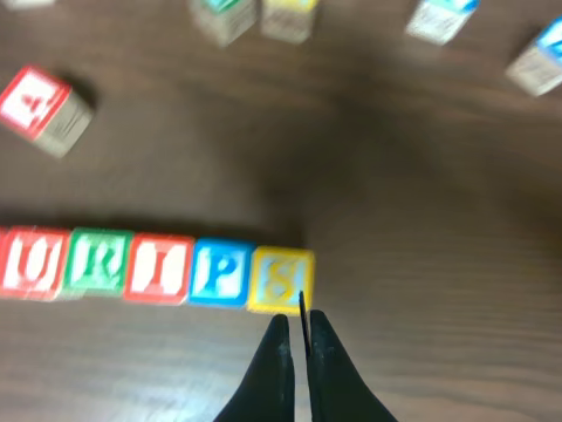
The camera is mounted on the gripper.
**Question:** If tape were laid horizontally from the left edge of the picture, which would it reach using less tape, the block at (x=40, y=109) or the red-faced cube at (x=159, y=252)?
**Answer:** the block

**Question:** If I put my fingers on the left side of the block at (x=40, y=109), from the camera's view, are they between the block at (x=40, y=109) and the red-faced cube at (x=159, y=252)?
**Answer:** no

